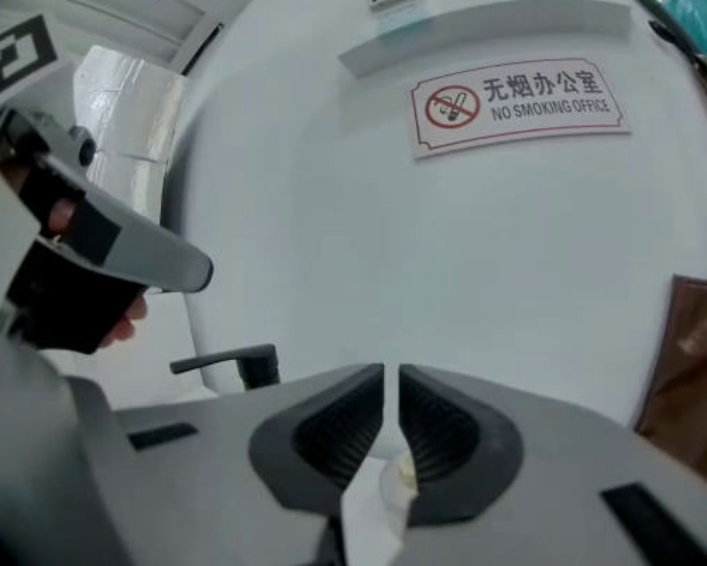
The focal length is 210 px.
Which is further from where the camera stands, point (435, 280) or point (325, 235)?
point (325, 235)

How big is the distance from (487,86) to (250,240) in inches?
16.43

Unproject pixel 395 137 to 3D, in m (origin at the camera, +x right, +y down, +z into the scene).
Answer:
(0.047, -0.174, 0.217)

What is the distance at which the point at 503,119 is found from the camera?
151 millimetres

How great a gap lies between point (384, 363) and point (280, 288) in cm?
18.8

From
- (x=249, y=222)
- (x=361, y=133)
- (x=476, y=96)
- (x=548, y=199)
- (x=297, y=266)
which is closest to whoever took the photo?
(x=548, y=199)

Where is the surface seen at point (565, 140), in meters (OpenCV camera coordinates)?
(0.207, -0.139, 0.121)

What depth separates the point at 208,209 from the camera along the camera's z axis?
0.446m

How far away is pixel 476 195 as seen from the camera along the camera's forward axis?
0.178m

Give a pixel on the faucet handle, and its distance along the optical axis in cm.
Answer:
[254,356], 20.2 cm

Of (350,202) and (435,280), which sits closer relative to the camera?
(435,280)

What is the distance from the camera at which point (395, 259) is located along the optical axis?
22.8 centimetres

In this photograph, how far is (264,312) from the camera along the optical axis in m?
0.347

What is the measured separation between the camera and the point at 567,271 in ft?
0.453

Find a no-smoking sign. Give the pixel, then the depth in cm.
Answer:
[520, 105], 13.8 cm

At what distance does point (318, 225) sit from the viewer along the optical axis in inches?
11.07

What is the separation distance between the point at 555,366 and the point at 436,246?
173mm

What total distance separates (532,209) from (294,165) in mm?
325

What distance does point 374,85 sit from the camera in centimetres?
22.6
